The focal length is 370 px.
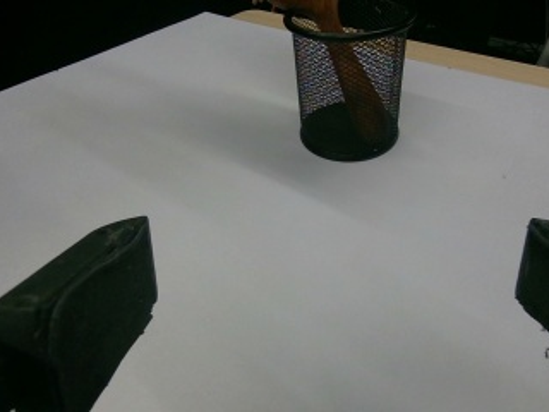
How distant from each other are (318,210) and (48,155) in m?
0.251

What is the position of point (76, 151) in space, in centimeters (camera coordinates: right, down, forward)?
(-17.6, -4.8, 34.4)

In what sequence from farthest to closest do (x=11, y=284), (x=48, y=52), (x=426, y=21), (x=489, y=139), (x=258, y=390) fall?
(x=426, y=21) > (x=48, y=52) > (x=489, y=139) > (x=11, y=284) > (x=258, y=390)

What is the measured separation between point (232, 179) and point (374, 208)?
0.361 feet

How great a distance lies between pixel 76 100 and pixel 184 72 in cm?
11.9

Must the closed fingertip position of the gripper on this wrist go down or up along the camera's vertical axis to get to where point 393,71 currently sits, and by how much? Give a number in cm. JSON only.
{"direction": "up", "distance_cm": 9.8}

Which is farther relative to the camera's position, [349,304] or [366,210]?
[366,210]

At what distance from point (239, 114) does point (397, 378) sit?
269 millimetres

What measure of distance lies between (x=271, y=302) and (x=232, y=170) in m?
0.125

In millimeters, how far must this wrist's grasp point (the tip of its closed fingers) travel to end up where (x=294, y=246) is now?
125

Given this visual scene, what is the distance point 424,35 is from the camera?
1638 mm

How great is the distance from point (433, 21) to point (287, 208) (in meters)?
1.691

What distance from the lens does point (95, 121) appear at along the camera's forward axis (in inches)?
15.01

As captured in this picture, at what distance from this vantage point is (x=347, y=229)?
239 millimetres

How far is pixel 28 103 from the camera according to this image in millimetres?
423

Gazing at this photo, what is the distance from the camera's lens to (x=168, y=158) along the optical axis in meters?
0.319

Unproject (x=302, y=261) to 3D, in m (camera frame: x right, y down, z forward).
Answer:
(0.017, 0.034, 0.225)

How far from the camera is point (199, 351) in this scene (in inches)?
7.62

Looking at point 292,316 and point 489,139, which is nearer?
point 292,316

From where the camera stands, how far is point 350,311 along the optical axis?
197mm

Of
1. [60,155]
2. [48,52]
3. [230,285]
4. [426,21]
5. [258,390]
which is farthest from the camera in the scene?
[426,21]

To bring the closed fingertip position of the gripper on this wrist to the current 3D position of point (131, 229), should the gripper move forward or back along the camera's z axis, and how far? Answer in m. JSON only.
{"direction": "back", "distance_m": 0.032}

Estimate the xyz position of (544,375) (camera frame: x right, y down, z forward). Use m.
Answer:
(0.123, 0.077, 0.160)

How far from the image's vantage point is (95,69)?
471 millimetres

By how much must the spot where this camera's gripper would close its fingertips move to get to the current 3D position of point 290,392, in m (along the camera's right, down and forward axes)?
(-0.009, 0.080, 0.061)

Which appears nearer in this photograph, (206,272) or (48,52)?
(206,272)

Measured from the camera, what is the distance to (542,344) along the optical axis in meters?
0.170
